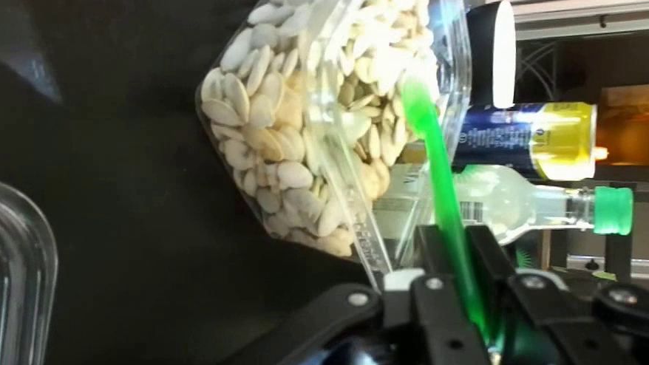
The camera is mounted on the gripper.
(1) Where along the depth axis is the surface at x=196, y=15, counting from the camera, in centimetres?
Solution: approximately 22.1 centimetres
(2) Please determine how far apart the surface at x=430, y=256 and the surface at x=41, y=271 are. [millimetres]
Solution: approximately 109 millimetres
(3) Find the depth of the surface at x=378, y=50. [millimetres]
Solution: approximately 267 millimetres
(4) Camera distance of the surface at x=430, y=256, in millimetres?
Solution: approximately 143 millimetres
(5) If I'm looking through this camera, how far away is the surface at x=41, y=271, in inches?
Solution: approximately 6.2 inches
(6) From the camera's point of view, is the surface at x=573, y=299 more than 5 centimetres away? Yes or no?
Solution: yes
